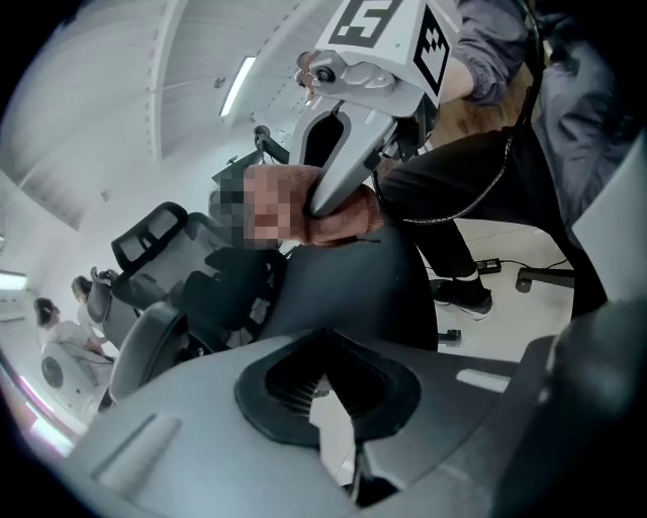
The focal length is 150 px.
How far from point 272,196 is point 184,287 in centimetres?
53.3

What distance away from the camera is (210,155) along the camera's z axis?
7.356 ft

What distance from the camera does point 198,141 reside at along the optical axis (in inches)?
81.98

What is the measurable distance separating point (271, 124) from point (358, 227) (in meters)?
4.993

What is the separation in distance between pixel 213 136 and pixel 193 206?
1742 mm

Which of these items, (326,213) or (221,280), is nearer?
(326,213)

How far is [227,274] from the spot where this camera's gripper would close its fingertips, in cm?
50.6

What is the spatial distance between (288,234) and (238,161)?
3.213 meters

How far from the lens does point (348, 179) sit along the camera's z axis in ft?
0.370

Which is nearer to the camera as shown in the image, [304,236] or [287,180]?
[287,180]

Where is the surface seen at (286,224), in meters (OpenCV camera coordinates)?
(-0.028, -0.024, 0.114)

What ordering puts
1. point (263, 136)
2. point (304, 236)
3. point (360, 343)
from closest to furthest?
1. point (360, 343)
2. point (304, 236)
3. point (263, 136)

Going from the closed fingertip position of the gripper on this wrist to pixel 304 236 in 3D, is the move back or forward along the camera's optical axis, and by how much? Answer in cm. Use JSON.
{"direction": "forward", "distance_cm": 2.3}

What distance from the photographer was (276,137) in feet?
10.881

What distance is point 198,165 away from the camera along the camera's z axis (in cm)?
208.6

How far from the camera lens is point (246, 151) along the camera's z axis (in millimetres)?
2737

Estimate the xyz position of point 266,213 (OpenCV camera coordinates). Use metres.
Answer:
(-0.043, -0.032, 0.110)

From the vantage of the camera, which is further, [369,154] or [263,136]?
[263,136]

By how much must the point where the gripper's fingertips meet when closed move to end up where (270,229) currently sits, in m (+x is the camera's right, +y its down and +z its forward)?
(-0.048, -0.074, 0.004)

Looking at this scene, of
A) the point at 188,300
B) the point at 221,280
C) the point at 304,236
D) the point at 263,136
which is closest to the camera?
the point at 304,236

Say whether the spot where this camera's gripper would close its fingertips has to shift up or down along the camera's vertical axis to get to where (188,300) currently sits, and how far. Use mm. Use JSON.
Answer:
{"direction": "down", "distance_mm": 88}

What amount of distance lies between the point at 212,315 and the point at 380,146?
54.1 centimetres

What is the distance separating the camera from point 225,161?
2.433m

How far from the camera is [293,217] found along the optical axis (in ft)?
0.386

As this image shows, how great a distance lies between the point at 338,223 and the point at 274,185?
0.071 metres

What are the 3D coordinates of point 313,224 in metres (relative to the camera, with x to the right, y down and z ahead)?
(-0.008, -0.030, 0.141)

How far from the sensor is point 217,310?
0.402 m
